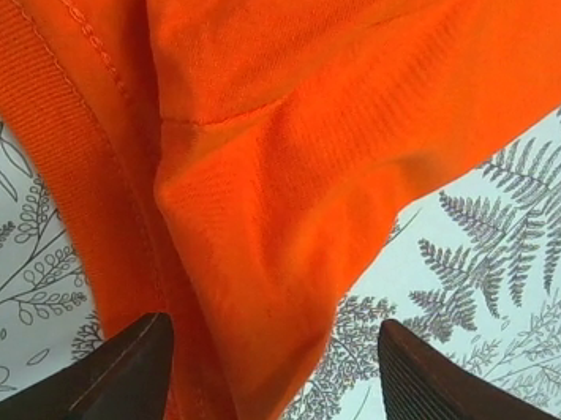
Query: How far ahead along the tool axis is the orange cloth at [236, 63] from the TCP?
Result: Roughly 2.6 centimeters ahead of the tips.
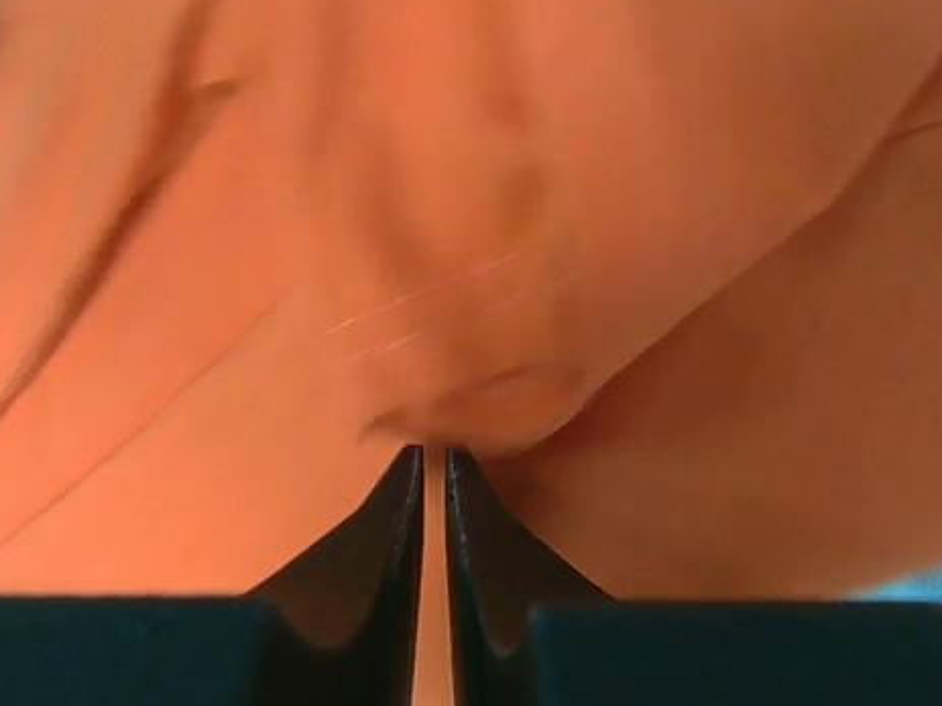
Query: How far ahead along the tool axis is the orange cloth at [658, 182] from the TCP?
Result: Roughly 1.3 centimeters ahead of the tips.
